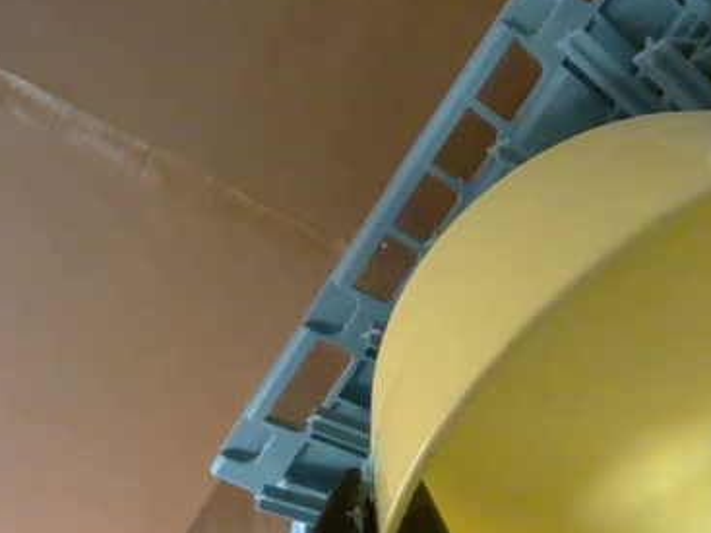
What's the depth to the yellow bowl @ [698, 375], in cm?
approximately 14.5 cm

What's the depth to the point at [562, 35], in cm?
approximately 32.1 cm

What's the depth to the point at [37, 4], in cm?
approximately 41.4 cm

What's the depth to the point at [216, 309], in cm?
approximately 54.1 cm

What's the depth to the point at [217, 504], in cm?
approximately 61.4 cm

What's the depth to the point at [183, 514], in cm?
approximately 63.3 cm

